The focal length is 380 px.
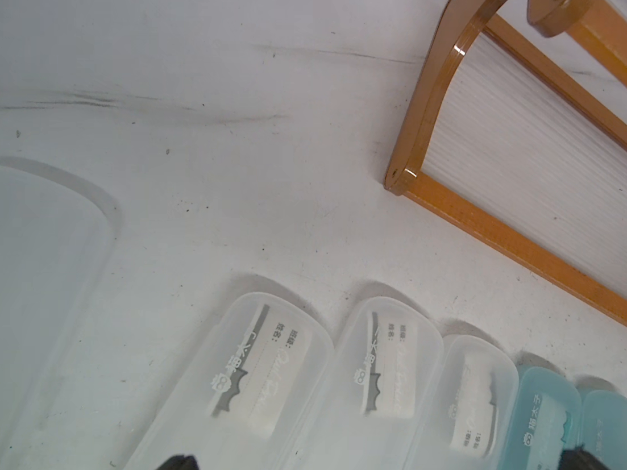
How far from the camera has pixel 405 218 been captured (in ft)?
0.957

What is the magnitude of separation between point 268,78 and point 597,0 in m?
0.194

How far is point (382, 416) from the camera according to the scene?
0.866 feet

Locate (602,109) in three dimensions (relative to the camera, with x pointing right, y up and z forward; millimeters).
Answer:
(295, 120, 358)

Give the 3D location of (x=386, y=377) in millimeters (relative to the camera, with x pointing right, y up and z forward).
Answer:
(55, -97, 269)

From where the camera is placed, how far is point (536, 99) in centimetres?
34.0

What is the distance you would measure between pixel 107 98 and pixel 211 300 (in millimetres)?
126

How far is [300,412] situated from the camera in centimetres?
24.9

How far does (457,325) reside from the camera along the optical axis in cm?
29.3

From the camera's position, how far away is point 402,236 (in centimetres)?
28.9

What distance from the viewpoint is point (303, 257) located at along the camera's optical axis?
0.265 meters

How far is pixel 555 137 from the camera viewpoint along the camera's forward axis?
34.3 centimetres

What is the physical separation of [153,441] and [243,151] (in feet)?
0.562

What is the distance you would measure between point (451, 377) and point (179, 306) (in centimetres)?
20.2

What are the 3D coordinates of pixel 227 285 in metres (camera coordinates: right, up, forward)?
(-0.052, -0.030, 0.249)

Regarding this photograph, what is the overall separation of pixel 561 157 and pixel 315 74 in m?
0.246

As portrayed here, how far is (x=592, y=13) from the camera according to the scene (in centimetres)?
15.6

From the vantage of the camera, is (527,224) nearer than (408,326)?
No

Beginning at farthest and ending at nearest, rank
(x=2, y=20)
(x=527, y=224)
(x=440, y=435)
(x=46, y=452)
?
1. (x=527, y=224)
2. (x=440, y=435)
3. (x=2, y=20)
4. (x=46, y=452)

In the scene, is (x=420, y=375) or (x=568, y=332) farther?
(x=568, y=332)

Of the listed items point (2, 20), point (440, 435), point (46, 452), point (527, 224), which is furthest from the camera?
point (527, 224)

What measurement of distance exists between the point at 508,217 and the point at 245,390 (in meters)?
0.246

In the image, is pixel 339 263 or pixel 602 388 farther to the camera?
pixel 602 388
